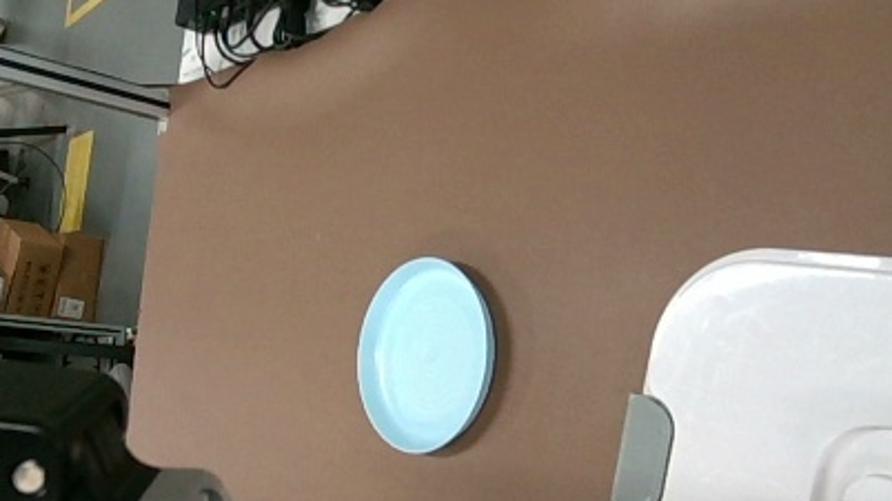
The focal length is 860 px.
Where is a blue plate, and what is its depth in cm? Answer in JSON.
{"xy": [424, 340], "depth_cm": 82.0}
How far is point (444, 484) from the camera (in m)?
0.791
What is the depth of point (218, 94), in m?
1.259
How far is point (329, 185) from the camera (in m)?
1.004
